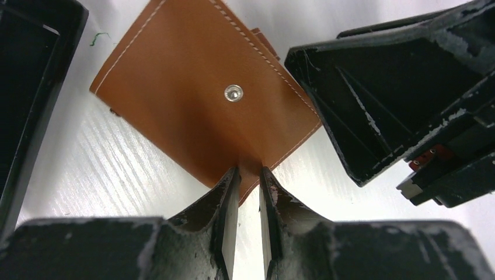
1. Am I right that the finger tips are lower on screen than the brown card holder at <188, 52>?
yes
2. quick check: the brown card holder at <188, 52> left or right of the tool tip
left
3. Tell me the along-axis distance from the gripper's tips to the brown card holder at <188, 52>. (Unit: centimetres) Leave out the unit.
2.5
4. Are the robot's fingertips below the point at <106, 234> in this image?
no
